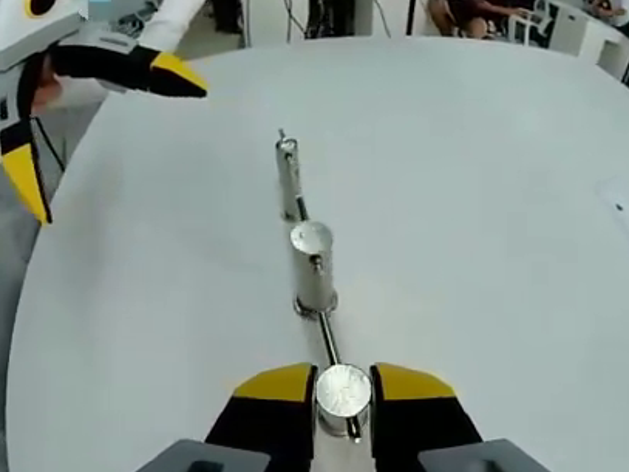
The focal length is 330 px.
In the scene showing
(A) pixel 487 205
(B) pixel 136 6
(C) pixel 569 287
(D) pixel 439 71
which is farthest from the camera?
(B) pixel 136 6

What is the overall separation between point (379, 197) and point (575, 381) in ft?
0.664

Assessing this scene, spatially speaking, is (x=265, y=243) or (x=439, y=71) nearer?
(x=265, y=243)

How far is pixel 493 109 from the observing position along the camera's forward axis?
13.72 inches

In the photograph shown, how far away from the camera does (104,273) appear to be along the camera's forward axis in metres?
0.214

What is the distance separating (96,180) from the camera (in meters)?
0.285

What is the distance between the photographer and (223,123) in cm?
33.3

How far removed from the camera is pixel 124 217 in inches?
9.81

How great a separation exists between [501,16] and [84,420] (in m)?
2.524

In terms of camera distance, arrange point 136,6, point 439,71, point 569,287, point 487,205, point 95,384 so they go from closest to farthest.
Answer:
point 95,384, point 569,287, point 487,205, point 439,71, point 136,6

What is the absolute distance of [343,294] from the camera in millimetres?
201

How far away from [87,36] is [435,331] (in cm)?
31.8

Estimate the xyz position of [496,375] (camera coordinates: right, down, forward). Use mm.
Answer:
(106, 83, 159)

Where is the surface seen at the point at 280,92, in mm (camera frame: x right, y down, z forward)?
(-43, -175, 373)

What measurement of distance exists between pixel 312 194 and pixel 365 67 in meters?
0.271

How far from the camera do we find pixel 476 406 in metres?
0.150

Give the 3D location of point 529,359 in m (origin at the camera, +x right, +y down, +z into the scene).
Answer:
(0.132, 0.079, 0.162)

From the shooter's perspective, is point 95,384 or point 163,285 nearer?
point 95,384

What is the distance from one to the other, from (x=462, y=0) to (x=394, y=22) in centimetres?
53.5

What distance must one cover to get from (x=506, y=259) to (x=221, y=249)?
205mm

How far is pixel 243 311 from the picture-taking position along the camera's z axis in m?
0.195

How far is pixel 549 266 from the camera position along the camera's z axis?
7.97 inches

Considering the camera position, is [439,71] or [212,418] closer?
[212,418]
